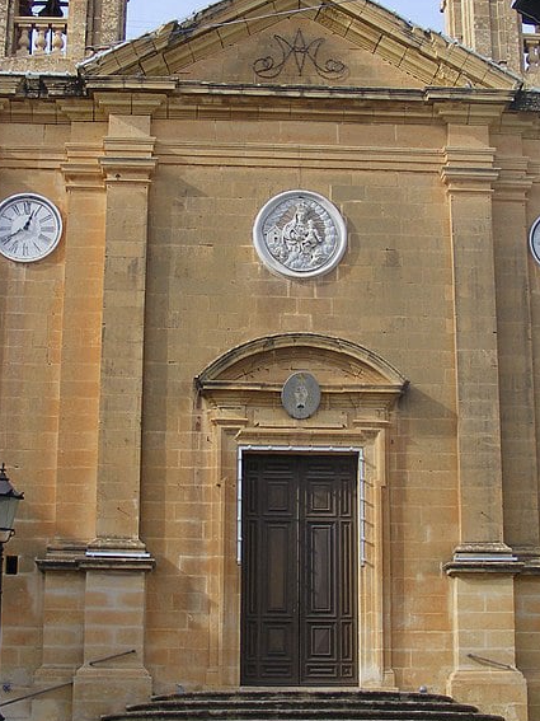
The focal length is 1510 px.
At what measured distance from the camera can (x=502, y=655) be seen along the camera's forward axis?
684 inches

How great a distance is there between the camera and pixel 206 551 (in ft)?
58.0

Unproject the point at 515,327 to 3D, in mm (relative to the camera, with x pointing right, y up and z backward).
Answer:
(3035, 411, -18714)

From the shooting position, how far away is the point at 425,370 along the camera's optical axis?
1839 cm

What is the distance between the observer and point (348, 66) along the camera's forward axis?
19.5 metres

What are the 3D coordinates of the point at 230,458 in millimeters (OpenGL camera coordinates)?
(-468, -1160, -17923)

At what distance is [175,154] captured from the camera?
1887 cm

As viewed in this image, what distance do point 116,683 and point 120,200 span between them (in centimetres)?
581

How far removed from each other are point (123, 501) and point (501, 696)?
4.84m

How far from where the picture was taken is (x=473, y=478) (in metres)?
17.9

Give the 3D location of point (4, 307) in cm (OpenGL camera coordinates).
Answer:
(-325, 65, -1841)

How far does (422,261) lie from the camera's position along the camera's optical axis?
61.7ft

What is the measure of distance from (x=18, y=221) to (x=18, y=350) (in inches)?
66.2

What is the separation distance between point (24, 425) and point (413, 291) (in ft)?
16.5

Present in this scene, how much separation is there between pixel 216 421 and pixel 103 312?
189 cm

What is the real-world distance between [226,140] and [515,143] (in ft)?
12.3

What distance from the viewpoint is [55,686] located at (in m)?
17.0

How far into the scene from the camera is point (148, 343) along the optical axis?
18167 mm
